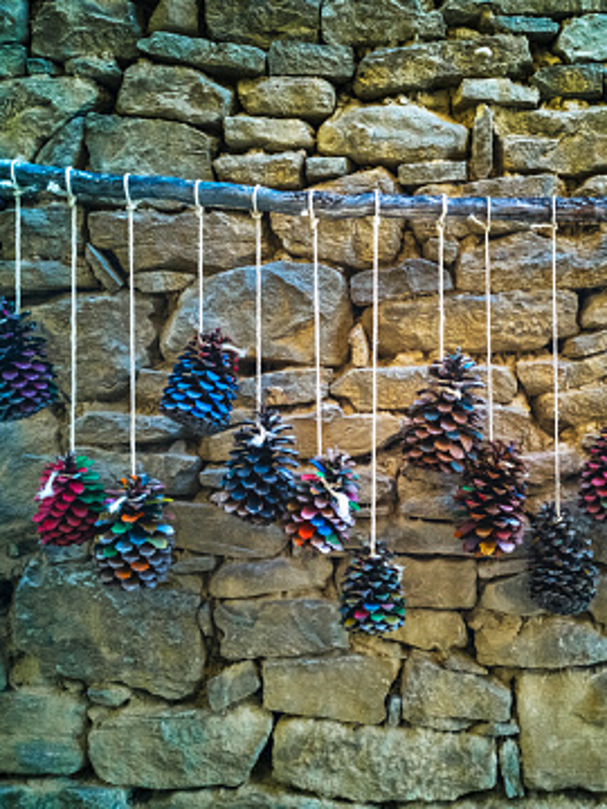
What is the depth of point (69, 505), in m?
0.70
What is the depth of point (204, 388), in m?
0.69
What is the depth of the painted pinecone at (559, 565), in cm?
71.8
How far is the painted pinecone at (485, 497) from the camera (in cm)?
71.0
